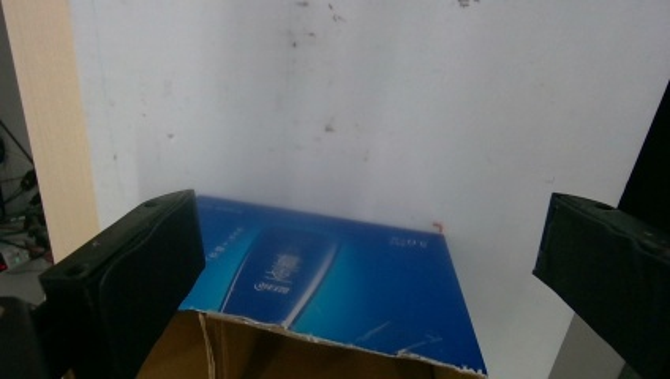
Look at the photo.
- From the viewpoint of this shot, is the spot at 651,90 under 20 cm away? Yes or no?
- no
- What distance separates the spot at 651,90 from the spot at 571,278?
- 28.1 cm
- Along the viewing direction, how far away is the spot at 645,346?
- 6.5 cm
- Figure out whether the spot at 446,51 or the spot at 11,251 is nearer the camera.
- the spot at 446,51
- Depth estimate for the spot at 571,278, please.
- 8.1 cm
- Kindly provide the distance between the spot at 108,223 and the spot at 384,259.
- 30.8 cm
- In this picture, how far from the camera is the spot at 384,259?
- 26.4 cm
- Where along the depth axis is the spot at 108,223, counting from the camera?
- 37.4 cm
